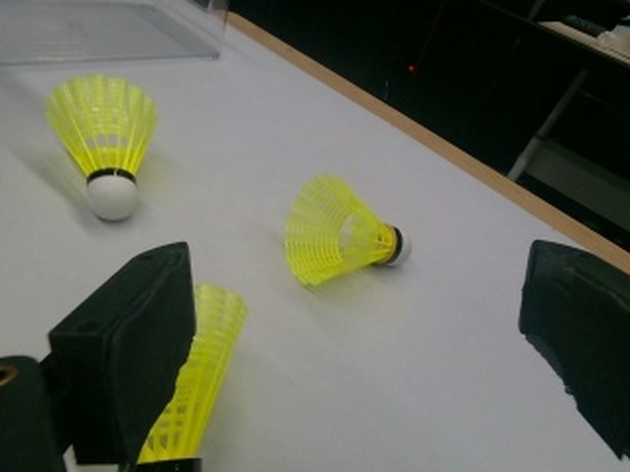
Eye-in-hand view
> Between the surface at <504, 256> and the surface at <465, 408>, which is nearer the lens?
the surface at <465, 408>
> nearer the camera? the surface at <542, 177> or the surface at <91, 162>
the surface at <91, 162>
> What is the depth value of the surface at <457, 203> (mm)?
386mm
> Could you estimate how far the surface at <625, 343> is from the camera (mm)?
67mm
